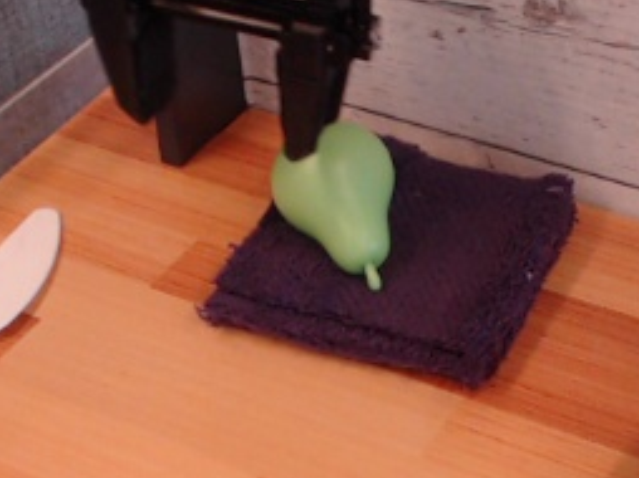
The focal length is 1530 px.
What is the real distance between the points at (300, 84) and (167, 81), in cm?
6.8
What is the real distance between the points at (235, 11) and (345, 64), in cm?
3.9
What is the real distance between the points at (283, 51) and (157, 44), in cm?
6.0
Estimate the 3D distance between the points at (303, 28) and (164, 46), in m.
0.071
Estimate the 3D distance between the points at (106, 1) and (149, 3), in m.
0.014
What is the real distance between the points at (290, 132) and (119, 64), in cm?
5.9
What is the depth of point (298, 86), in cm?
46.9
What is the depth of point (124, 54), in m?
0.481
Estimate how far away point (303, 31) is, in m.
0.455
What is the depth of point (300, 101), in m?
0.473
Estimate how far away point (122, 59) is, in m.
0.483
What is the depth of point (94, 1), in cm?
47.0
